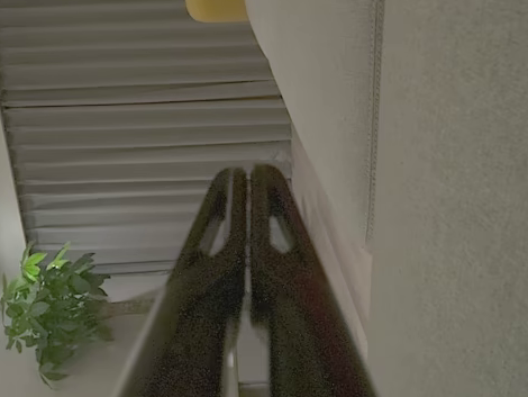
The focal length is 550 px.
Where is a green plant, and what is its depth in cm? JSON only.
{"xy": [54, 299], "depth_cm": 333.9}
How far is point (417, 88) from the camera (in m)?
0.302
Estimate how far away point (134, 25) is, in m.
3.648
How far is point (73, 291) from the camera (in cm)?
344.3
